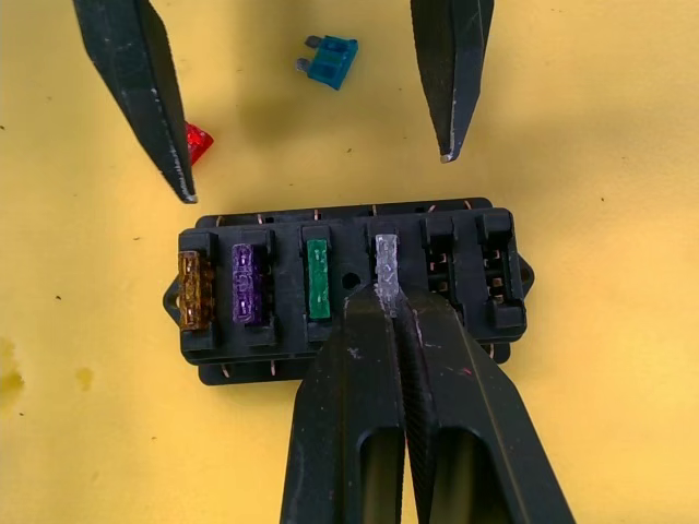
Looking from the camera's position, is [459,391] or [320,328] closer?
[459,391]

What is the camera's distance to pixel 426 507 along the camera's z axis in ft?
0.218

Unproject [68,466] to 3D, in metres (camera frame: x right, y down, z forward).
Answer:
(-0.086, 0.063, 0.130)

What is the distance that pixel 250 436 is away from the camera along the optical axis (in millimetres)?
132

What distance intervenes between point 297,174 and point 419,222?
5.5 centimetres

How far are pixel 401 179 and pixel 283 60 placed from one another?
0.062m

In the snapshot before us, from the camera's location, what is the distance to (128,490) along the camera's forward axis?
5.06 inches

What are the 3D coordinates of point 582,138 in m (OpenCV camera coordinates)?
(0.083, -0.043, 0.156)

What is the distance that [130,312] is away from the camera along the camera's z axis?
138 mm

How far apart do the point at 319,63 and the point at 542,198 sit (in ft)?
0.297

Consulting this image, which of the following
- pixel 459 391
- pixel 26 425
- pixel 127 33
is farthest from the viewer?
pixel 26 425

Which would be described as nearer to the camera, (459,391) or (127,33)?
(459,391)

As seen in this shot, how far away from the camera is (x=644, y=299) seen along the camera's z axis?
0.468 ft

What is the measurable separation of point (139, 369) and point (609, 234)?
0.162 metres

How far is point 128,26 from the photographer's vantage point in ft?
0.314

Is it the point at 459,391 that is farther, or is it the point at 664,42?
the point at 664,42

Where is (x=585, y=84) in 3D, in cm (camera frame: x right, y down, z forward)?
(8.7, -6.4, 16.0)

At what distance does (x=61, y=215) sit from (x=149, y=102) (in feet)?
0.232

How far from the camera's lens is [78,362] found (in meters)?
0.135

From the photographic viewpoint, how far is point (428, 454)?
60 millimetres

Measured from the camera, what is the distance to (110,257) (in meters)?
0.142

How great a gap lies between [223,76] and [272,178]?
0.143ft

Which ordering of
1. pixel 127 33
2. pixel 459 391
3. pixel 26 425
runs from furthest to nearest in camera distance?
pixel 26 425 > pixel 127 33 > pixel 459 391
